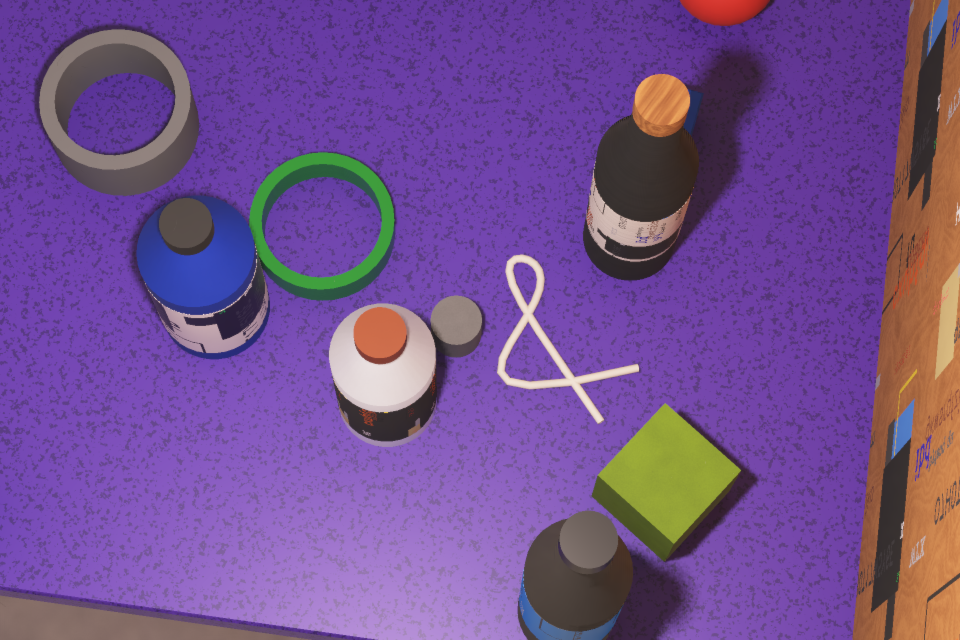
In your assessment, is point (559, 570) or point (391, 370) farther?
point (391, 370)

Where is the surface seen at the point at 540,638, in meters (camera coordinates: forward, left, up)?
(1.281, -0.036, -0.187)

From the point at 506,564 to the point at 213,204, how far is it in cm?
28.6

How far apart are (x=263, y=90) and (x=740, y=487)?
1.323 ft

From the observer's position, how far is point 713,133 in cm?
142.3

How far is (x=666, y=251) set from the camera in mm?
1361

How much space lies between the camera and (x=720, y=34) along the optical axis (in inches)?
56.81

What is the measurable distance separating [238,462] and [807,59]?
1.501 ft

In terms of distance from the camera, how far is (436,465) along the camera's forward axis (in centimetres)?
135.8

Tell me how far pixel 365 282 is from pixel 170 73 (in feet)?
0.593

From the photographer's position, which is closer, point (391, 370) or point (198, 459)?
point (391, 370)

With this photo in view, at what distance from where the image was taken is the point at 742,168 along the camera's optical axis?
141.6 centimetres

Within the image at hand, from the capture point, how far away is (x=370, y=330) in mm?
1227

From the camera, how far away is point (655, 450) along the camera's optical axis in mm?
1300

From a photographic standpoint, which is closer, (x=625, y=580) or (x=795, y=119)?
(x=625, y=580)

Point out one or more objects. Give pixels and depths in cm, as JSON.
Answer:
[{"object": "block", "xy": [664, 482], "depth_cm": 129.4}]

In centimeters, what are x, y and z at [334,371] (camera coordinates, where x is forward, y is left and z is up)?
(126.5, 8.4, -3.0)

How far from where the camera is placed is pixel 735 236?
1403 millimetres
